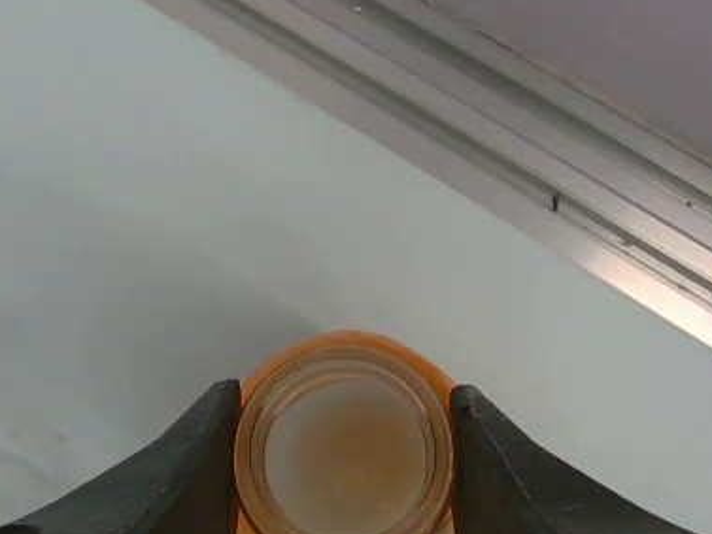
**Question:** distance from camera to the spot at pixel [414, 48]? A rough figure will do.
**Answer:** 11 inches.

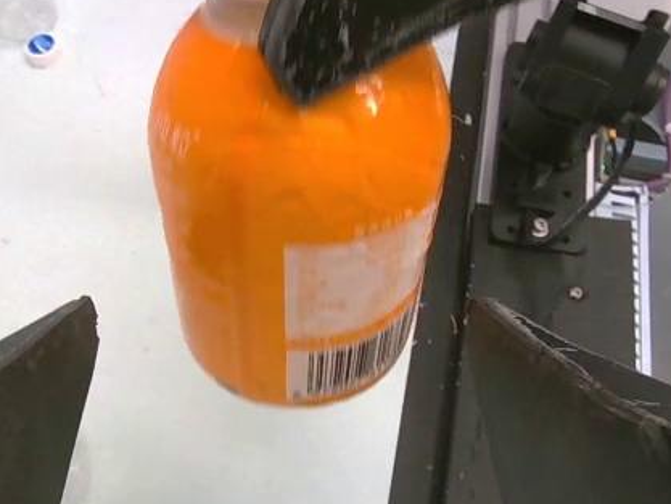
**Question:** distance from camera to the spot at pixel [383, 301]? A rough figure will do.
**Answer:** 5 inches.

